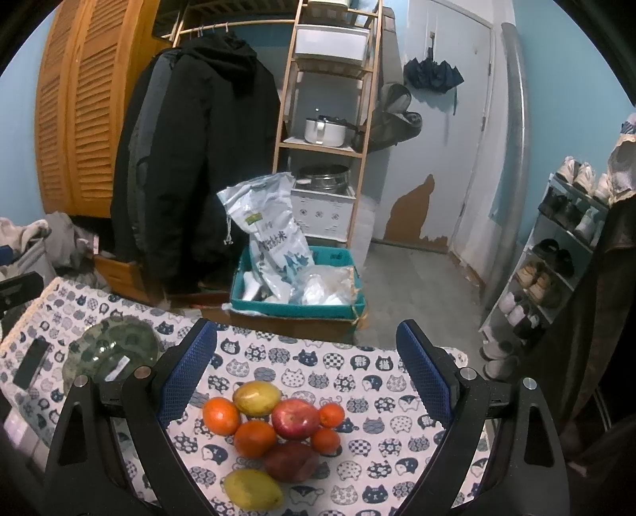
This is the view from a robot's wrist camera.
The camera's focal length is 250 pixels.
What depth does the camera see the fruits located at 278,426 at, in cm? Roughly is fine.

30 cm.

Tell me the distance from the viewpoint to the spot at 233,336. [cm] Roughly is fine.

Close to 46 cm.

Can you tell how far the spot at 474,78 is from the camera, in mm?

The spot at 474,78 sits about 1050 mm away.

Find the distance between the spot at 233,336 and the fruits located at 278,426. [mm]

Just about 212 mm.

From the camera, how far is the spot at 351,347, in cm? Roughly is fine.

The spot at 351,347 sits about 47 cm away.

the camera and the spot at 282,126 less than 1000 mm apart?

yes

